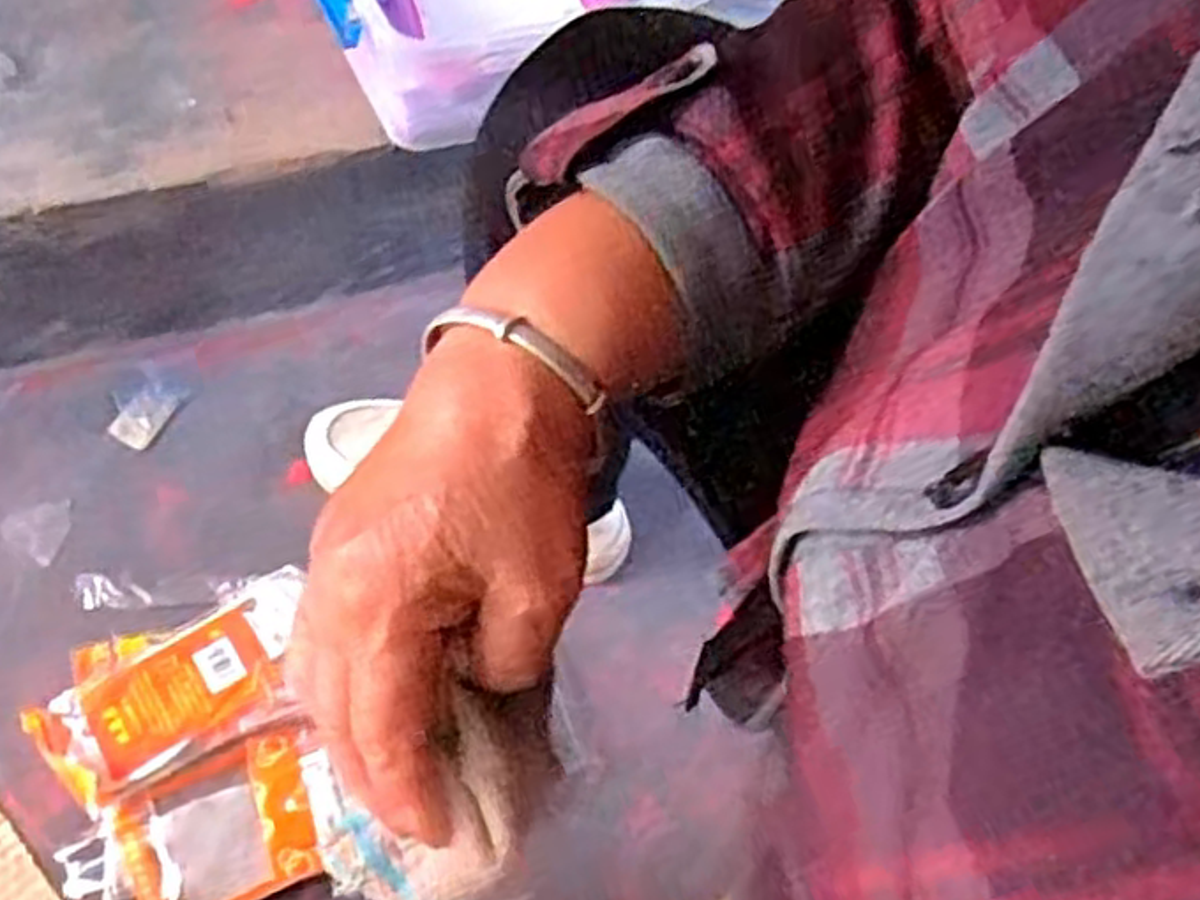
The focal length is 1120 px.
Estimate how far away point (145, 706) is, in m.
0.72
